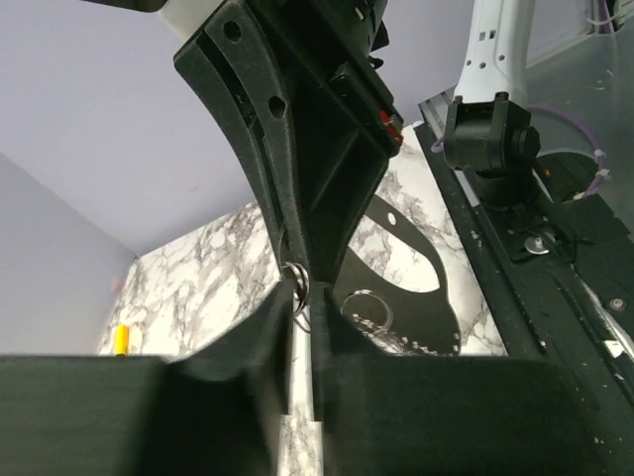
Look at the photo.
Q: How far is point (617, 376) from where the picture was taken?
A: Somewhere near 32.8 centimeters.
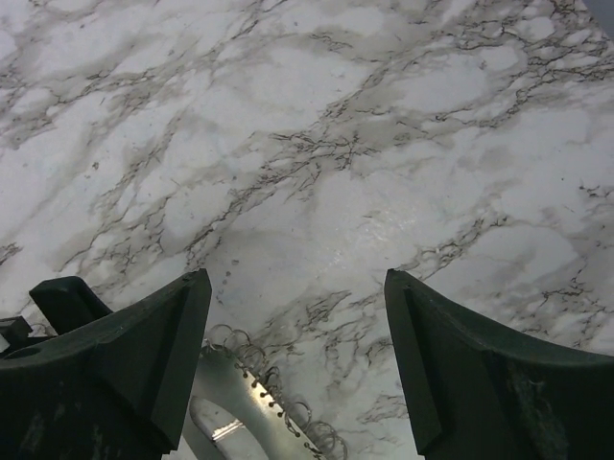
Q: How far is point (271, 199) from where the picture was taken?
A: Somewhere near 32.9 centimeters.
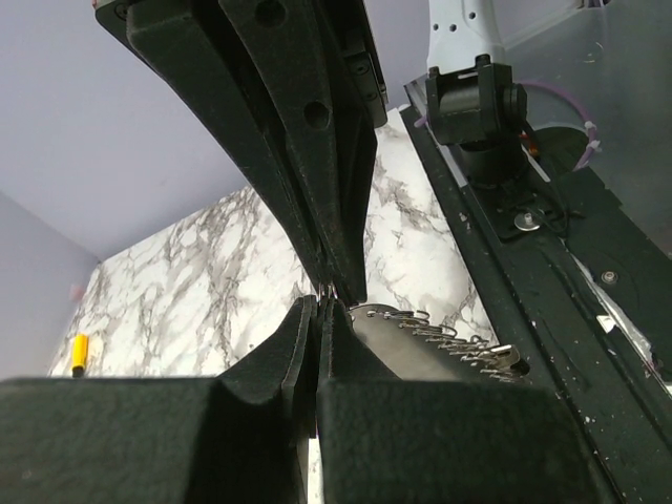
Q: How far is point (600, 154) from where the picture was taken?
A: Somewhere near 43.9 centimeters.
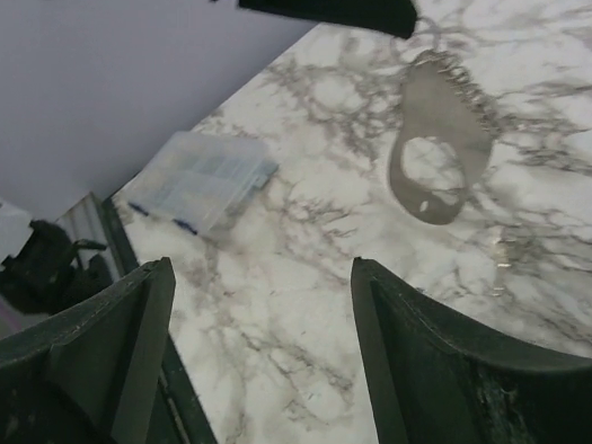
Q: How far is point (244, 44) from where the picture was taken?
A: Somewhere near 78.5 centimeters.
